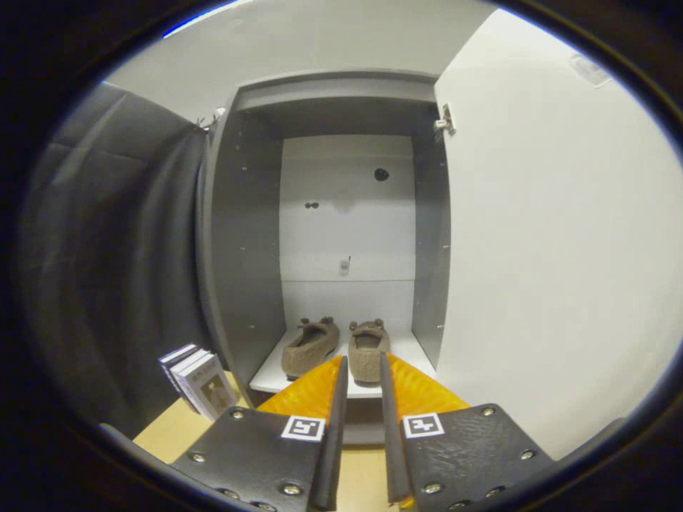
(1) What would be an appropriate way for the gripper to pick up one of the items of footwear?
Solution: Grasp it gently by its sides.
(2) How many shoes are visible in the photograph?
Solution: There are two shoes visible.
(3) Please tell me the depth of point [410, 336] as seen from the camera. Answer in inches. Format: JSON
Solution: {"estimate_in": 20.8}
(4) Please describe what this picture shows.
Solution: A two-fingered gripper with orange and black parts faces an open grey cabinet with a white door, which holds a pair of brown shoes, while some books stand to the left.
